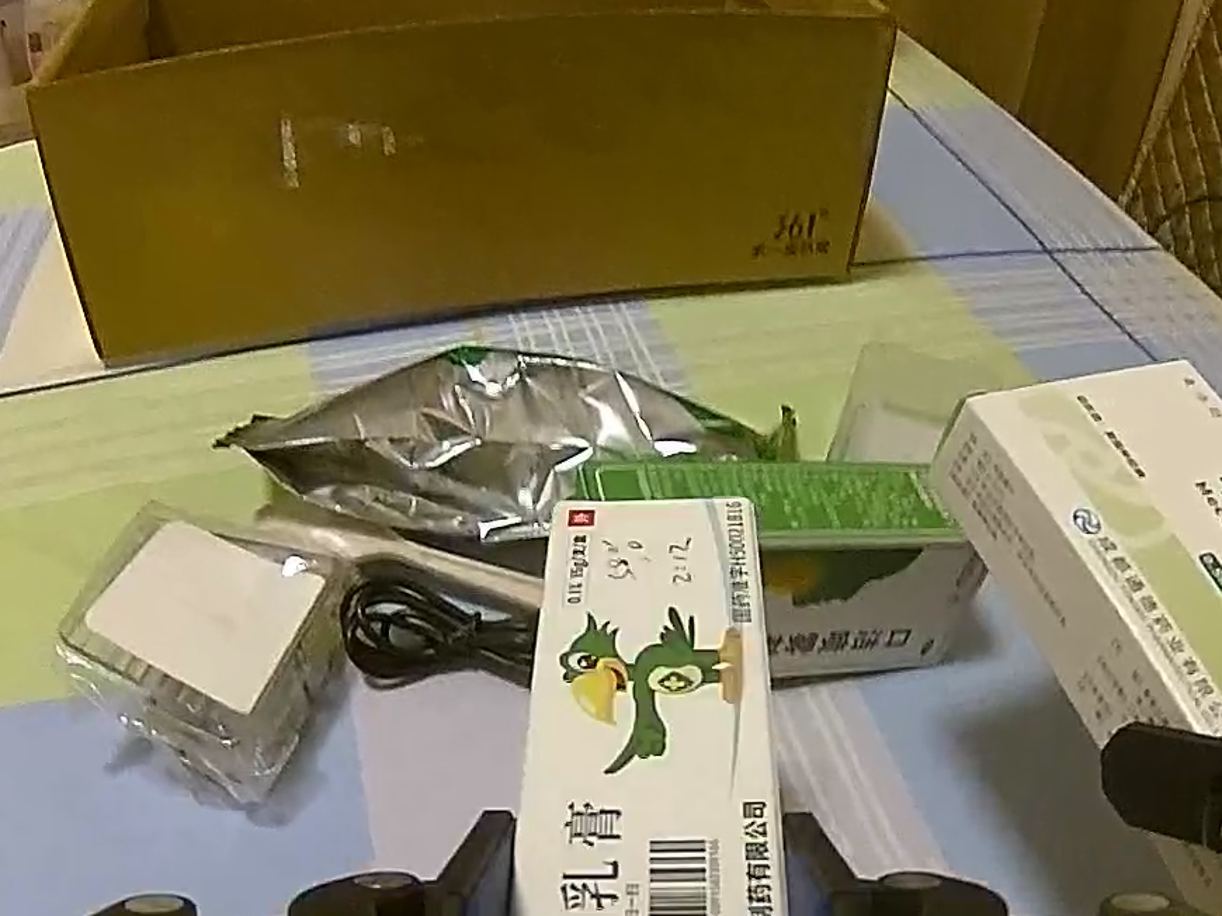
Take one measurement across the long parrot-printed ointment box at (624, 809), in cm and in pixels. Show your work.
Physical size ≈ 3.7 cm
Edges: (520, 809), (777, 809)
Apparent size = 777 - 520 = 257 px
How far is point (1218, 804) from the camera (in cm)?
14.9
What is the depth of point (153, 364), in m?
0.403
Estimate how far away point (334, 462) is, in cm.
31.0
